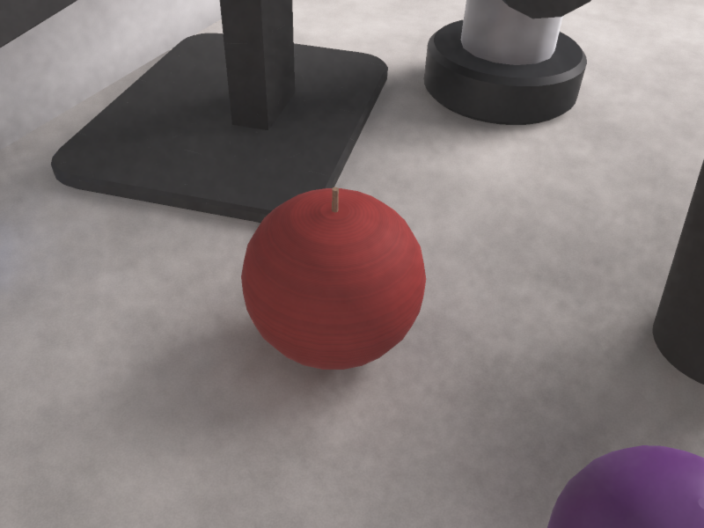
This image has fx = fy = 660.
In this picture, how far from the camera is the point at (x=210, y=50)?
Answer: Somewhere near 51.4 cm.
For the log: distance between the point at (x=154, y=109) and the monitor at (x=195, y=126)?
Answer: I get 3.7 cm.
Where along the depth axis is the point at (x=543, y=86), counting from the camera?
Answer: 44.0 cm.
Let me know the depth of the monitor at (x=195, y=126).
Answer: Looks like 42.7 cm.
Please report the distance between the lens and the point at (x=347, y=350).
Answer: I'd say 25.6 cm.
